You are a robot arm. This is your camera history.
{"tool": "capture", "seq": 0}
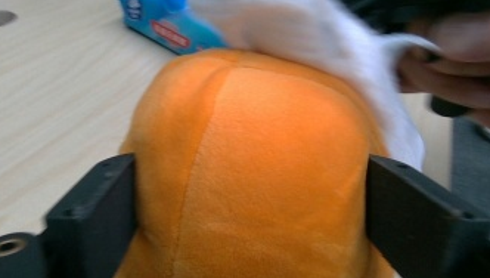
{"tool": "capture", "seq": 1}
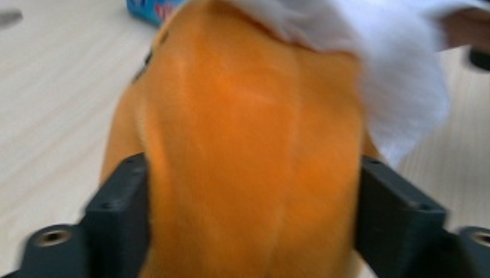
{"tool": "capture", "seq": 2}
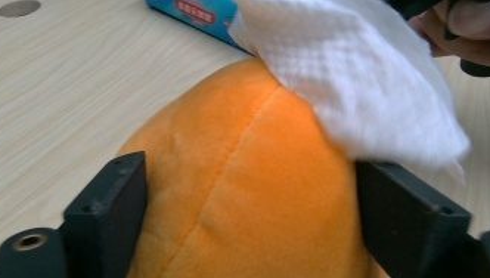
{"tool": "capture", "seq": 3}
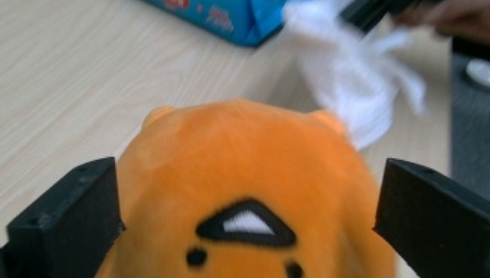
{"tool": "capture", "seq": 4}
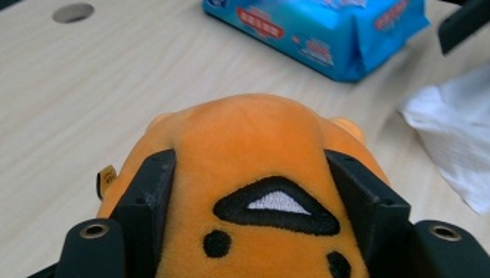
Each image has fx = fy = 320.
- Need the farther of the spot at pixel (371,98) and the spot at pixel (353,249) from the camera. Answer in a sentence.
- That's the spot at pixel (371,98).
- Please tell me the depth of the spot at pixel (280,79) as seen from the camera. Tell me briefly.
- Roughly 11.7 in from the viewpoint.
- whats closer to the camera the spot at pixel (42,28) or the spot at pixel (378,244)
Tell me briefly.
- The spot at pixel (378,244), by the look of it.
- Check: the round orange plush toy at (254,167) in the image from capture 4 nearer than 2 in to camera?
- Nope
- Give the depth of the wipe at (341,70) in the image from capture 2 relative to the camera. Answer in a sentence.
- It's about 3.9 in away.
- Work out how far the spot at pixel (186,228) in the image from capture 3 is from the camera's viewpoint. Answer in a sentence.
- It's roughly 4.0 in from the lens.
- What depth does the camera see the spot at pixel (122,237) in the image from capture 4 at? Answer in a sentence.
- I'd estimate 2.5 in.
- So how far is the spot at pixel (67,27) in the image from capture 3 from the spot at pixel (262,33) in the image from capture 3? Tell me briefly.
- About 7.7 in apart.
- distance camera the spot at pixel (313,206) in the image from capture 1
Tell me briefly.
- Maybe 3.2 in.
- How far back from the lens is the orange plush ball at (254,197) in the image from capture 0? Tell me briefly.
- Depth: 3.1 in.
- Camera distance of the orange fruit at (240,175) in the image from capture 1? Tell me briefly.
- Somewhere near 3.1 in.
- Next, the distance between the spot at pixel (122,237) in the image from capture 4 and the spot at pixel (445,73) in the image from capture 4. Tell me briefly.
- Around 13.1 in.
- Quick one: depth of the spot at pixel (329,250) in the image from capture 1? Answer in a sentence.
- The depth is 3.2 in.
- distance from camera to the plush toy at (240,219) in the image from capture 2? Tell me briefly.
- Estimated at 3.0 in.
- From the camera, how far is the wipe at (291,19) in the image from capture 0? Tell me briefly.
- Roughly 4.3 in.
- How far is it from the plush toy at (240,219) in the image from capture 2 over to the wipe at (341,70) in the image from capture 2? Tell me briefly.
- Approximately 2.2 in.
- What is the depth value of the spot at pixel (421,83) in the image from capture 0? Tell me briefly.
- Somewhere near 7.2 in.
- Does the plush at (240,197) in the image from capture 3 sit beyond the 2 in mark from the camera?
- Yep
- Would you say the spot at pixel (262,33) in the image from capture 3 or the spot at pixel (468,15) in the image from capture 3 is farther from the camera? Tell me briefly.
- The spot at pixel (262,33) in the image from capture 3.
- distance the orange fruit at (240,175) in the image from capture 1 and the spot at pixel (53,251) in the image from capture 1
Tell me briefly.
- Around 1.7 in.
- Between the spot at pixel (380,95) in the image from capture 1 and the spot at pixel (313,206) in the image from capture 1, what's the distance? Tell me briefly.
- 1.5 in
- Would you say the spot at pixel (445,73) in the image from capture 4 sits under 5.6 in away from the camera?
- Nope
